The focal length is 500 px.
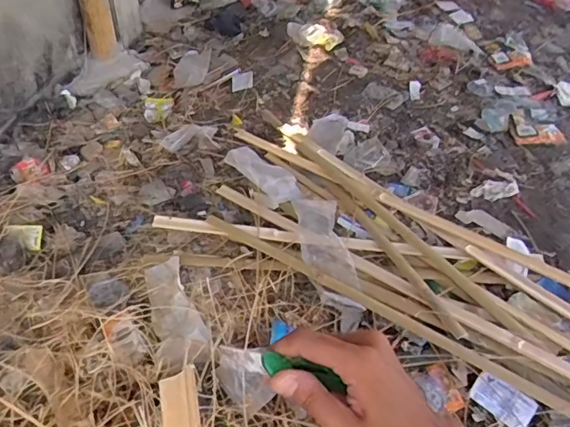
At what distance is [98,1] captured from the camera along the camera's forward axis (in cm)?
151.2

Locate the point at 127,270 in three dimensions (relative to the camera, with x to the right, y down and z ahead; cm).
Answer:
(-35.2, 12.7, 109.2)

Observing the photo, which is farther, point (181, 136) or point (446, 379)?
point (181, 136)

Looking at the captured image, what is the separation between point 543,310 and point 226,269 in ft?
2.199

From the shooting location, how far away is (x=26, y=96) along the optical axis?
141.8cm

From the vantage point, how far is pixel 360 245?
117.9 cm

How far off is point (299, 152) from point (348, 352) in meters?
1.075

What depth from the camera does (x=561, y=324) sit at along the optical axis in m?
1.017

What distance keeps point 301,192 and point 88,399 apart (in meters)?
0.730

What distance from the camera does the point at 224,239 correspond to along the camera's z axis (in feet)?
3.894

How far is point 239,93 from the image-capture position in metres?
1.582

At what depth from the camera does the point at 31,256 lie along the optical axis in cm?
112.3

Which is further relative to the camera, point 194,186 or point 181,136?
point 181,136

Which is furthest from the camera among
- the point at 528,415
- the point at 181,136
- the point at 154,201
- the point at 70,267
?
the point at 181,136

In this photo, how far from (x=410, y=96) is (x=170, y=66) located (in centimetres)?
81.2

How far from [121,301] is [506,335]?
778 millimetres

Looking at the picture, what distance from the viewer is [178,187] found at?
4.219 feet

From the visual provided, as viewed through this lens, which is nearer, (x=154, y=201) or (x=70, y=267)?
(x=70, y=267)

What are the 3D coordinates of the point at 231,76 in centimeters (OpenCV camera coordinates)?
(-18.1, -46.0, 165.9)

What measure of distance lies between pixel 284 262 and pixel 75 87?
0.965 m

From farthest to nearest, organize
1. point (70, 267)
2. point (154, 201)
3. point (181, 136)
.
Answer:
point (181, 136) → point (154, 201) → point (70, 267)

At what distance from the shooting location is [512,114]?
144.5cm

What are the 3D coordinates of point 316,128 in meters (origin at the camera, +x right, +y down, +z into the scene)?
(0.093, -0.252, 1.472)
